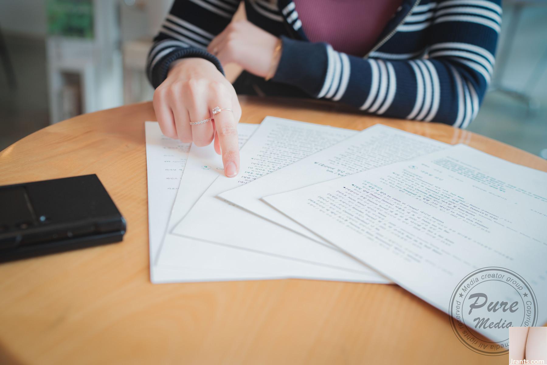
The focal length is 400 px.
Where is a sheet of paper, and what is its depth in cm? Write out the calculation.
Location: (208, 253)
Endpoints: (146, 123), (328, 279)
Size in pixels = sqrt((328 - 146)^2 + (279 - 123)^2) = 240 px
Physical size ≈ 20.5 cm
Depth = focal length * physical size / size in pixels = 400 * 20.5 / 240 = 34.2 cm
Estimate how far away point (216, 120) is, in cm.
48.9
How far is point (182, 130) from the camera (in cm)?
50.8
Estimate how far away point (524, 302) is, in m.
0.328
